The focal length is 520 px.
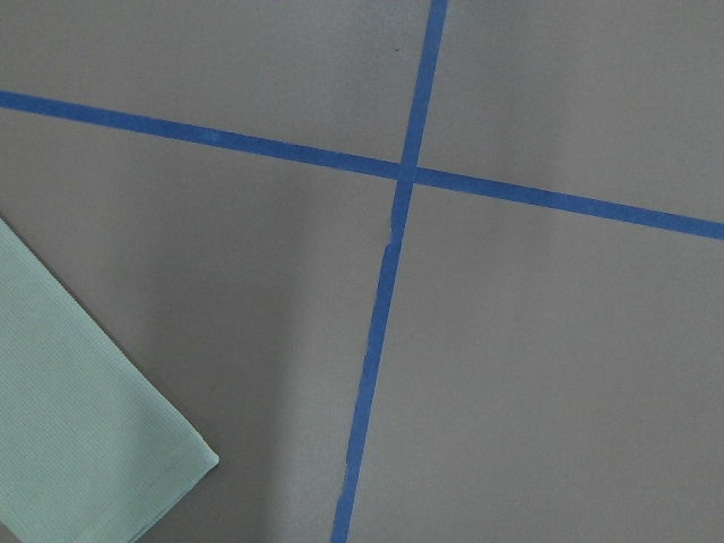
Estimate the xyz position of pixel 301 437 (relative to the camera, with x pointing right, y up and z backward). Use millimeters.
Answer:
(-38, -103, -322)

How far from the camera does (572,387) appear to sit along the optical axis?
1.059ft

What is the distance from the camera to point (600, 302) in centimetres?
32.1

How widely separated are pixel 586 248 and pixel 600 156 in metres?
0.056

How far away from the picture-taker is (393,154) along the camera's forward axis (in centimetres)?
31.6

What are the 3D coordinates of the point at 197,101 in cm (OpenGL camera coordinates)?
(-10.0, 10.1, -31.4)

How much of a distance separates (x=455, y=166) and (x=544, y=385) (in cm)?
14.5

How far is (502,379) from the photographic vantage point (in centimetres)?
32.2

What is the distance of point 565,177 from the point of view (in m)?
0.319

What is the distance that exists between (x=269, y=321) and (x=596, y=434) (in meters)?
0.214

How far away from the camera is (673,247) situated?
321mm

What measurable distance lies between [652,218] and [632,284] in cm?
4.2

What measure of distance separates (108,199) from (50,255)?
4.9 centimetres

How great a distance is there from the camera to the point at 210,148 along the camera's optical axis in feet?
1.034

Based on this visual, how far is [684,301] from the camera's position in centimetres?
32.2

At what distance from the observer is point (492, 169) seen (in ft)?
1.042

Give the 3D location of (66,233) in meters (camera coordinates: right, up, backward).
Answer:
(-0.180, 0.022, -0.316)

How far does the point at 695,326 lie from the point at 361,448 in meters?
0.220
